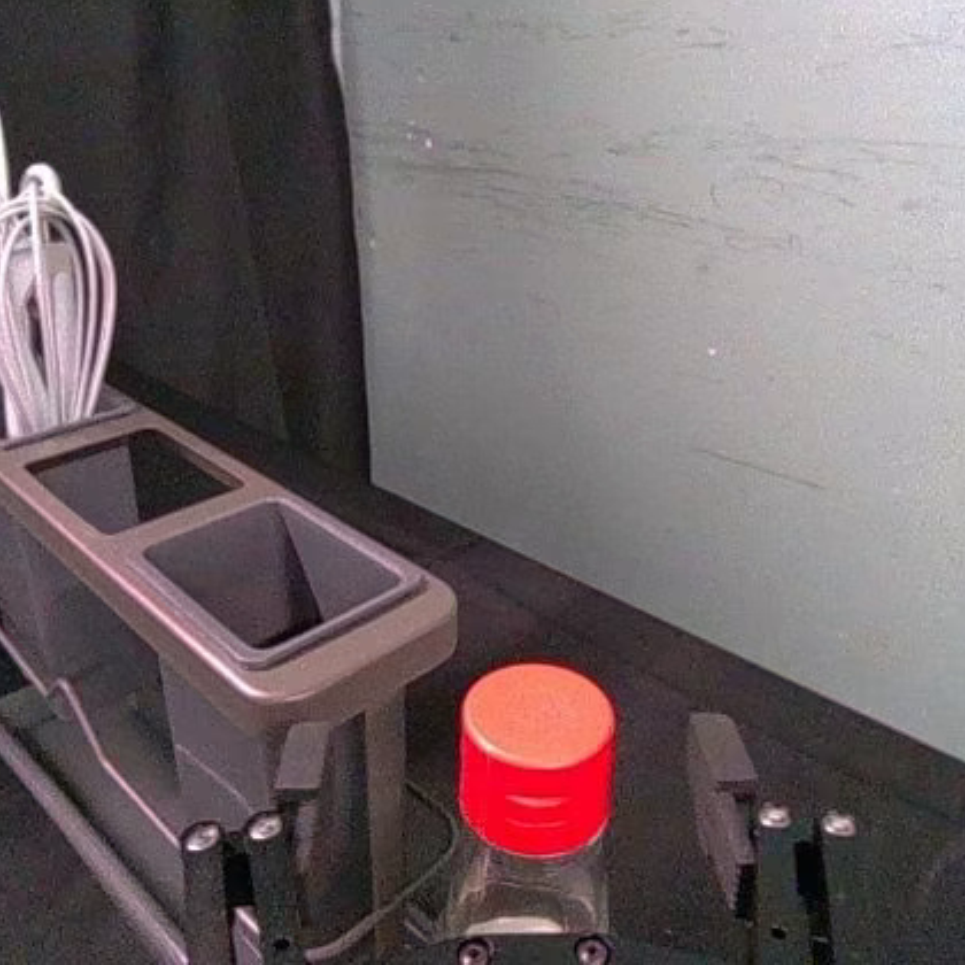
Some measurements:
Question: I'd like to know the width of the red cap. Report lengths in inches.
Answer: 1.2

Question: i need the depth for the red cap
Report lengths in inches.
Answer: 6.4

